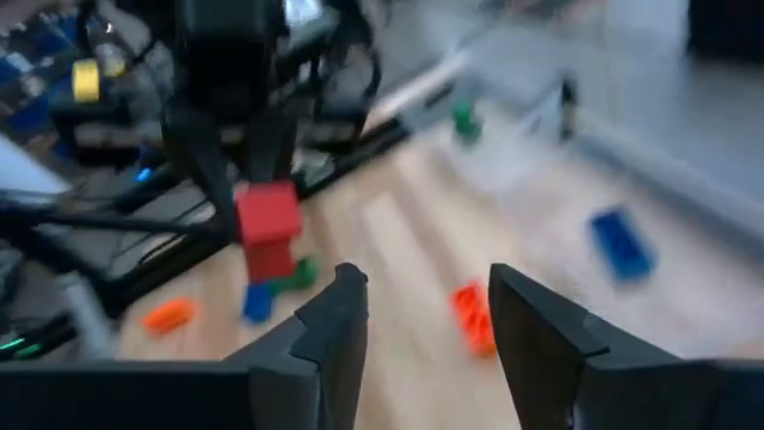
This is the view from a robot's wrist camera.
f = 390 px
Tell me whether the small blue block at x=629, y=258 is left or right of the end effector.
right
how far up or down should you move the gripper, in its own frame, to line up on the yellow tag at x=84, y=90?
up by 48mm
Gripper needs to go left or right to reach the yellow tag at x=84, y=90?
left
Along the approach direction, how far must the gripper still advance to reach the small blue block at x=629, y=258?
196mm
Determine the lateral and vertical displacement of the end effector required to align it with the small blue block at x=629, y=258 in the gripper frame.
right by 189mm, then down by 88mm
